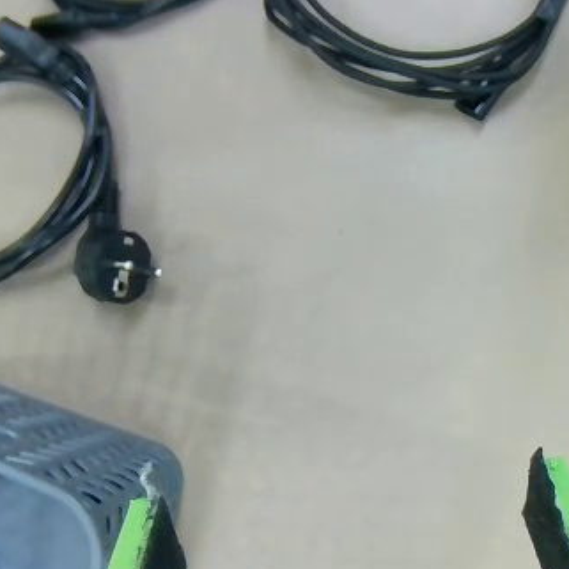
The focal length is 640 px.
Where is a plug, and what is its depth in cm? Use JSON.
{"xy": [114, 266], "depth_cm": 30.2}
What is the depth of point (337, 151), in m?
0.33
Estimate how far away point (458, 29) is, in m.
0.32
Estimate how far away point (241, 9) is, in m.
0.33
